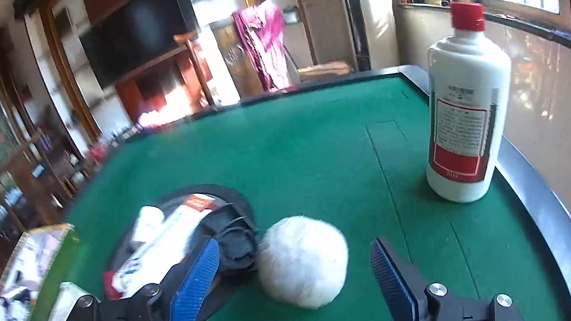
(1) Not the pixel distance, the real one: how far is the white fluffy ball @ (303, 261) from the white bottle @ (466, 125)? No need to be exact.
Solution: 17 cm
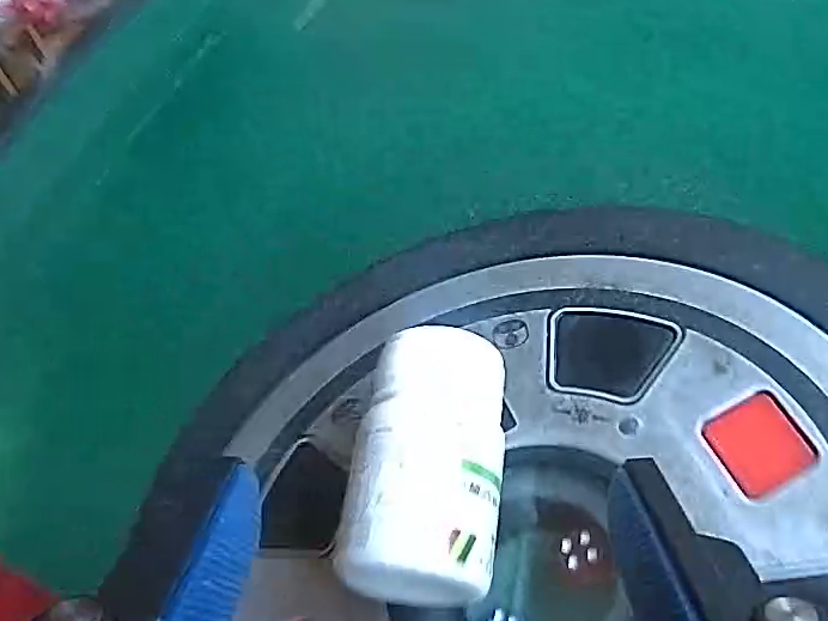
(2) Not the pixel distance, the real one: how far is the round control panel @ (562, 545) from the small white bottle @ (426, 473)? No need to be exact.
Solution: 4 cm
